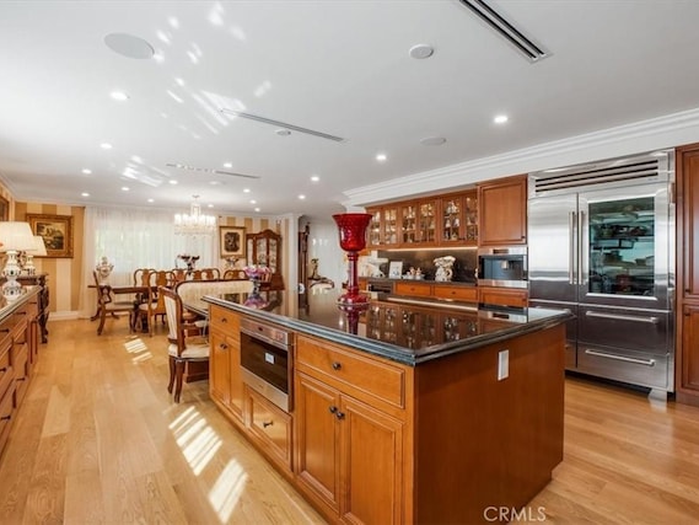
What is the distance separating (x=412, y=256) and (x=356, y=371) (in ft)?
16.7

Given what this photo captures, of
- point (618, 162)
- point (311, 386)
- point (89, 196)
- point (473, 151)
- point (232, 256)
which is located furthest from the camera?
point (232, 256)

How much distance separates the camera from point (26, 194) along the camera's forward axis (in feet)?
22.6

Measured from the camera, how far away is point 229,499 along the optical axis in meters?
1.83

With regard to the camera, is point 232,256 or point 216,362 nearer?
point 216,362

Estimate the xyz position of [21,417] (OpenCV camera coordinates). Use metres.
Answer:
(-2.43, 1.15, 2.77)

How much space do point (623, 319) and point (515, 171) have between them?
1854 millimetres

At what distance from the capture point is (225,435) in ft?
8.16

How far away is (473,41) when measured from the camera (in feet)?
6.82

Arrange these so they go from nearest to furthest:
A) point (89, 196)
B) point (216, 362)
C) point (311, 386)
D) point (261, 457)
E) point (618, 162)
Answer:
point (311, 386)
point (261, 457)
point (216, 362)
point (618, 162)
point (89, 196)

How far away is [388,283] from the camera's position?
6173mm

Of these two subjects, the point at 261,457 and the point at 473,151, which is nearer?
the point at 261,457

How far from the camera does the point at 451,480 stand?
1.34 m

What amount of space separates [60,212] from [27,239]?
163 inches

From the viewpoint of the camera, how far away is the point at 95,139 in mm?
3751

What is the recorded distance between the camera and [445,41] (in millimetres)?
2084

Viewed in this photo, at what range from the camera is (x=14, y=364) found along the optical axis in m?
2.68

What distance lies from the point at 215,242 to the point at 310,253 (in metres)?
2.89

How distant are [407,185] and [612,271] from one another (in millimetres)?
2895

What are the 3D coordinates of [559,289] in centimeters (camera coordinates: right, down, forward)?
(217, 28, 383)

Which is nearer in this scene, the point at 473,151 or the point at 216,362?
the point at 216,362

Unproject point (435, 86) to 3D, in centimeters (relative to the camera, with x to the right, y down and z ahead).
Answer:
(61, -124, 262)

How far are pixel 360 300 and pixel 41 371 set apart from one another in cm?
377
